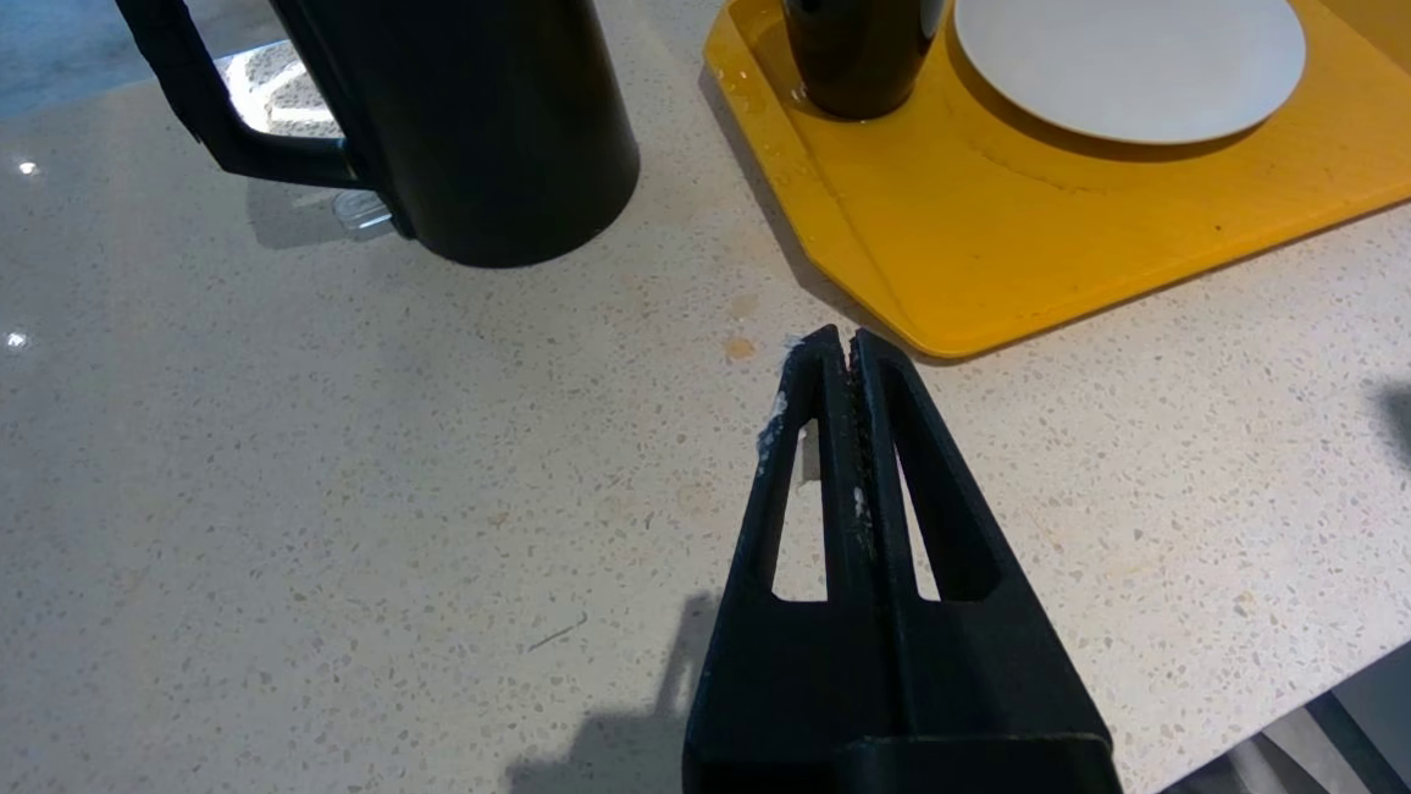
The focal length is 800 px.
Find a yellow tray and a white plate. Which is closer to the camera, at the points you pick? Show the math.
Yellow tray: at (991, 224), depth ~ 41.9 cm
White plate: at (1132, 37), depth ~ 47.4 cm
Compare the depths: 41.9 < 47.4
Answer: yellow tray
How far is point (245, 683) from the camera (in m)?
0.313
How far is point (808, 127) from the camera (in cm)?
45.8
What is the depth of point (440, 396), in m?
0.378
